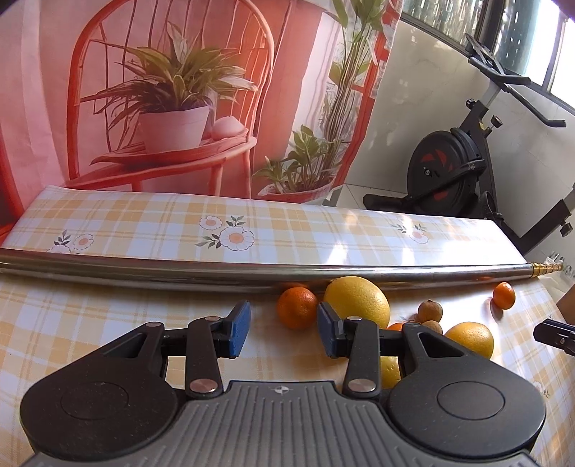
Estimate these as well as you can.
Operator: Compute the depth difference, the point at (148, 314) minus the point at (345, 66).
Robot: -41.7 cm.
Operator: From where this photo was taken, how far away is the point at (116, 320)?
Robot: 19.2 cm.
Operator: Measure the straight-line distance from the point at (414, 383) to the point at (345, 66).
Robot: 78.8 cm.
